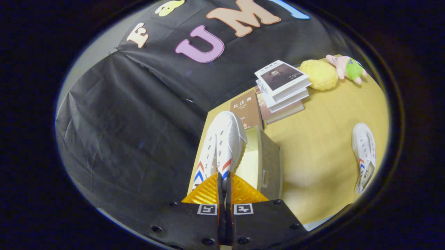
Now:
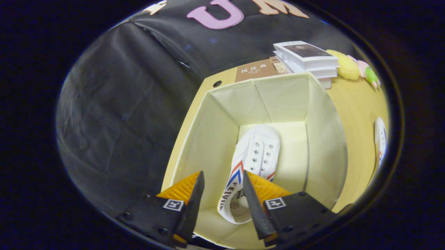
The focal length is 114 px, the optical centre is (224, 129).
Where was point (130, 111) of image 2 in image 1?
[153, 147]
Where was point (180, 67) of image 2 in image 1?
[186, 104]
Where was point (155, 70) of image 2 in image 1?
[165, 110]
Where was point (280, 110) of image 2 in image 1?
[254, 144]
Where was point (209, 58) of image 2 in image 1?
[207, 93]
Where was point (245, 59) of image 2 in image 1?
[238, 89]
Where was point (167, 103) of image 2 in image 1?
[181, 137]
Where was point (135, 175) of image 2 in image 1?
[163, 196]
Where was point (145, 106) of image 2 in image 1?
[164, 142]
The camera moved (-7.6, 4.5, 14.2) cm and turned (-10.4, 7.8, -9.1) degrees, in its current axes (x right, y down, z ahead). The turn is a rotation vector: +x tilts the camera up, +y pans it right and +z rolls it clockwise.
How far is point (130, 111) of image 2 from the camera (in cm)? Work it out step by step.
Same point in image 1: (153, 147)
Lens distortion: too large to triangulate
Depth by eye: about 44.5 cm
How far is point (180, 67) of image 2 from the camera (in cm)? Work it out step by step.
Same point in image 1: (186, 104)
Lens distortion: too large to triangulate
Depth by eye: about 65.6 cm
